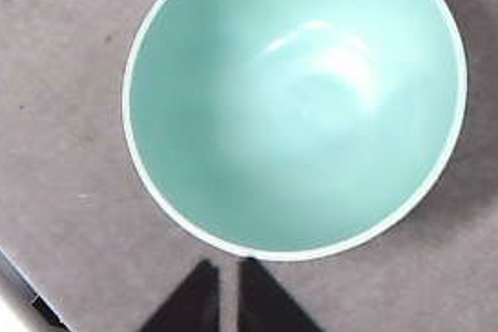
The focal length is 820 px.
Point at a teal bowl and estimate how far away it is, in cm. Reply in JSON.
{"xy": [294, 92], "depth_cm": 33.5}
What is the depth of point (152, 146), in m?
0.291
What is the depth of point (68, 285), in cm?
34.3
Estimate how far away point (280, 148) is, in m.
0.328
